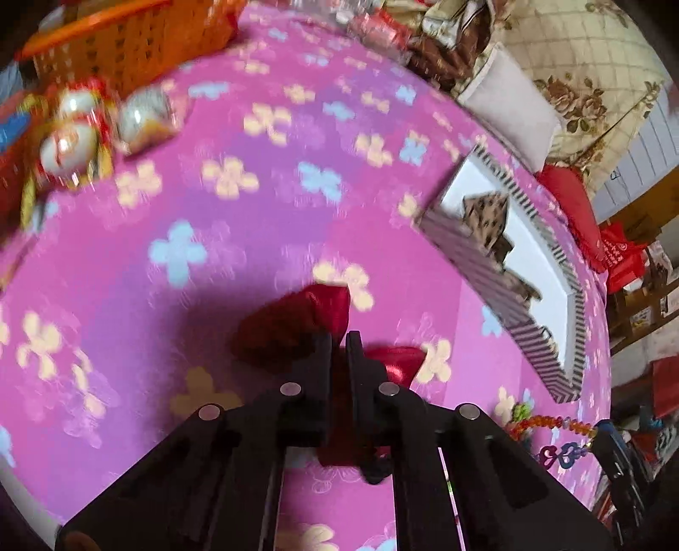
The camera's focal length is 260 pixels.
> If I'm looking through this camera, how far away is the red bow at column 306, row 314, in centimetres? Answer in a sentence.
The distance between the lens and the red bow at column 306, row 314 is 12.9 cm.
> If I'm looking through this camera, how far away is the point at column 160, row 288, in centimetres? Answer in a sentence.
The distance between the lens and the point at column 160, row 288 is 12.6 cm.
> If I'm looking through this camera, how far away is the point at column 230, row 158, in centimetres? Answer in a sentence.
The distance between the lens and the point at column 230, row 158 is 17.7 cm.
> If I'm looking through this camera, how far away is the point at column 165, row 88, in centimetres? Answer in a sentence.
The distance between the lens and the point at column 165, row 88 is 18.1 cm.
